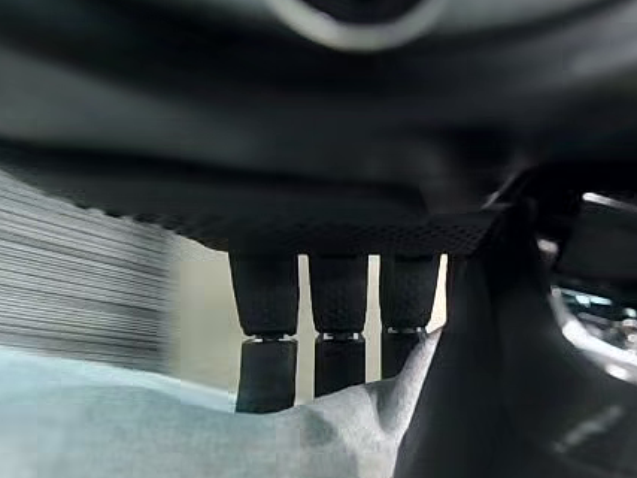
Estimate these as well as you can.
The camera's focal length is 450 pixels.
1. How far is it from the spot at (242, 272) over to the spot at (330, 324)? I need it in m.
They're about 0.036 metres apart.
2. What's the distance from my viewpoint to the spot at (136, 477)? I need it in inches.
The spot at (136, 477) sits about 4.4 inches away.
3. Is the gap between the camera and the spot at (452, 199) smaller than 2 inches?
no
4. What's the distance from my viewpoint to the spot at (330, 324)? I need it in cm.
I'd say 13.8 centimetres.
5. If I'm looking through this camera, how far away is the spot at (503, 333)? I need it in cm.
I'd estimate 6.5 centimetres.
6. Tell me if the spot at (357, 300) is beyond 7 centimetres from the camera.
yes
